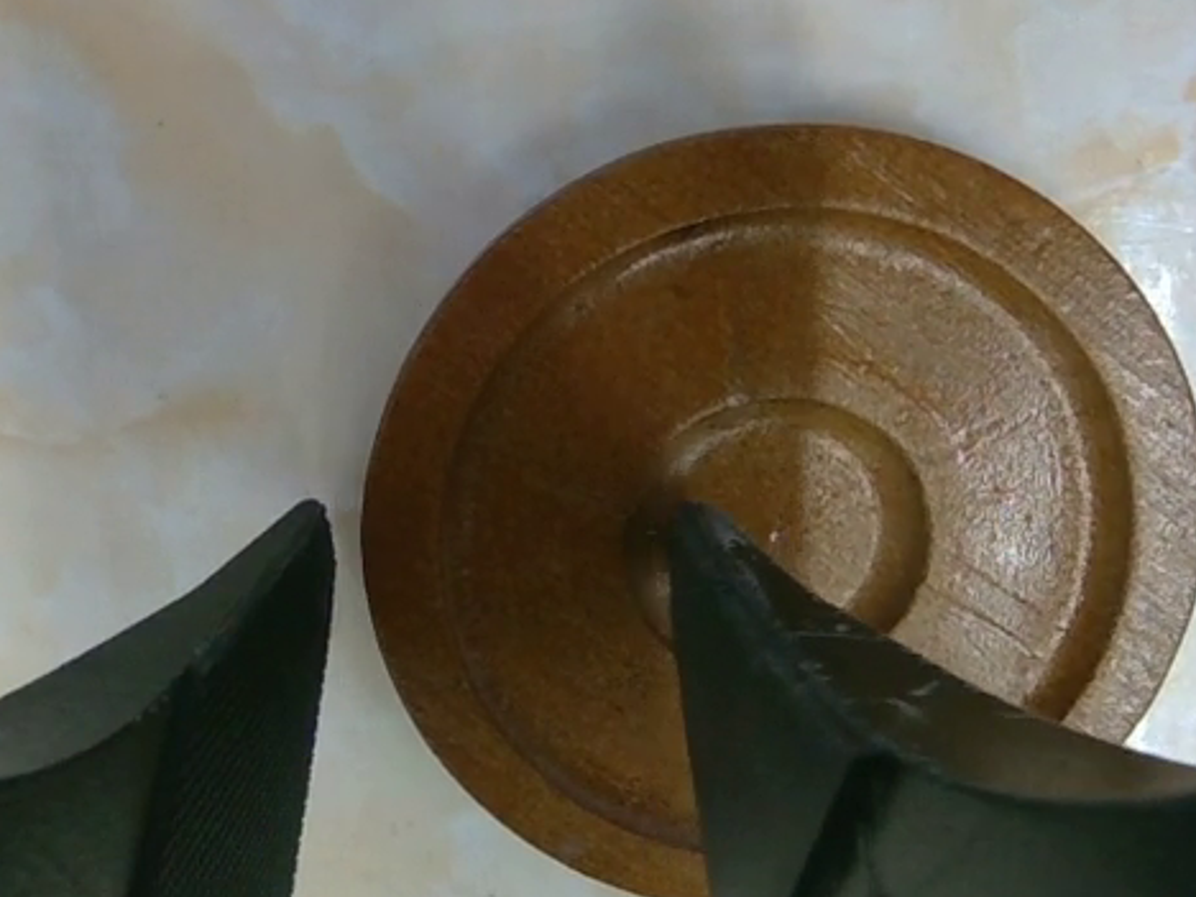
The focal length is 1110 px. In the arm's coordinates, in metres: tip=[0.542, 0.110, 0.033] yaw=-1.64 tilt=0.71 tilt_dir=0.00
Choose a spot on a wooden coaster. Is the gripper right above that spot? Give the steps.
Wooden coaster: pixel (803, 330)
Spot straight below the gripper: (501, 531)
Gap right in the picture ≈ 0.038 m
Gap up in the picture ≈ 0.028 m
Picture right, in the arm's axes = (cos(yaw), sin(yaw)) = (cos(-1.64), sin(-1.64)) = (-0.069, -0.998)
Picture up, in the arm's axes = (-sin(yaw), cos(yaw)) = (0.998, -0.069)
Move = gap right × picture right + gap up × picture up = 0.038 × (-0.069, -0.998) + 0.028 × (0.998, -0.069) = (0.025, -0.040) m
New position = tip + move = (0.542, 0.110) + (0.025, -0.040) = (0.567, 0.070) m
Distance to move = √(0.025² + (-0.040)²) = 0.047 m
Lined up (within 0.02 m)? 0.047 ≥ 0.02, so no
